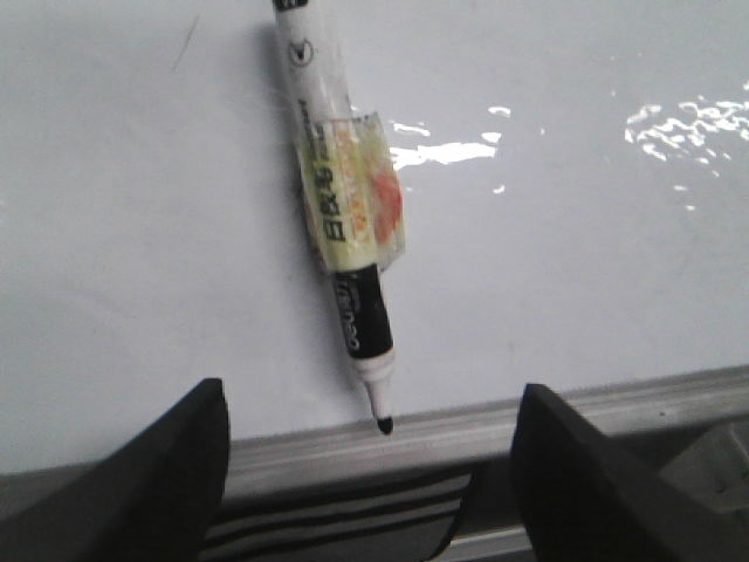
Looking at the image, does the whiteboard marker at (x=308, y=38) sit to the right of the end effector?

no

In gripper-forward terms, how far away is the whiteboard marker from the tips? Answer in a sentence.

The along-axis distance from the fingertips to the whiteboard marker works out to 0.057 meters.

